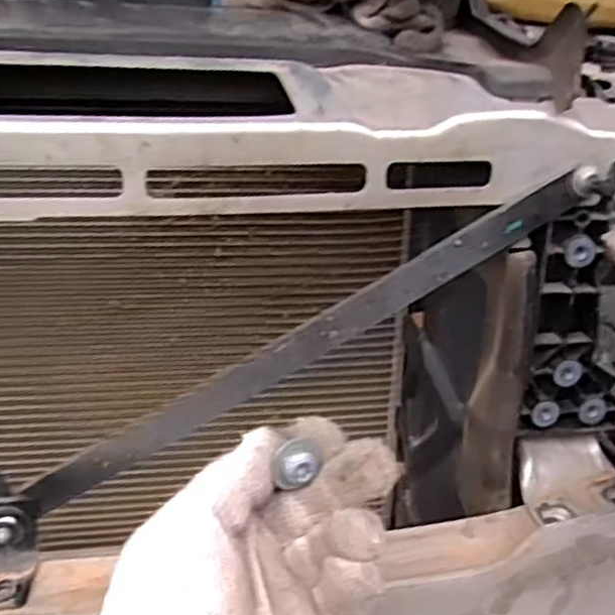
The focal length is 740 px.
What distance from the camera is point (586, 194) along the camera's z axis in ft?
1.297

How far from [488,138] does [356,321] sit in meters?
0.119

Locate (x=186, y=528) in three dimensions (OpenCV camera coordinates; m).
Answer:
(-0.045, 0.081, 0.277)

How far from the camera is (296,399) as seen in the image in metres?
0.540

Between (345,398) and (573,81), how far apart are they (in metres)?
0.273

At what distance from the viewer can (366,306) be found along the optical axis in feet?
1.292

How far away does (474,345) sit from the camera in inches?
17.85

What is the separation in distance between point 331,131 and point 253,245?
14.4 centimetres

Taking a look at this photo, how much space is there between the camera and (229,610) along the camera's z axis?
0.860 feet

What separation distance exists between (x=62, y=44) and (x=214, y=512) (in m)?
0.291

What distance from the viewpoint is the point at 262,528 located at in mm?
308

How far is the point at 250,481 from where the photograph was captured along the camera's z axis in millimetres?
295

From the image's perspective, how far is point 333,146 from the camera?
1.203 feet

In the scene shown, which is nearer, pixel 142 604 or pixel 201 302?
pixel 142 604

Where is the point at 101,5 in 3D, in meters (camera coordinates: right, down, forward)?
(-0.127, -0.186, 0.448)

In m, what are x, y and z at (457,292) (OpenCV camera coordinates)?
(0.091, -0.009, 0.450)

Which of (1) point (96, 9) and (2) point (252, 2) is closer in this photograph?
(1) point (96, 9)

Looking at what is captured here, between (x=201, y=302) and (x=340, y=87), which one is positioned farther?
(x=201, y=302)

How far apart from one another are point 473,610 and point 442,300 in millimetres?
175

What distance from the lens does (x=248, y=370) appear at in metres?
0.389

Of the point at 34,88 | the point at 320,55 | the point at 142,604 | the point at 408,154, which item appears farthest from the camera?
the point at 320,55

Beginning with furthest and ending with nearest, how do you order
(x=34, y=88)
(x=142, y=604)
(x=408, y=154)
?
(x=34, y=88), (x=408, y=154), (x=142, y=604)

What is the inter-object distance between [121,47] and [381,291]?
0.212 m
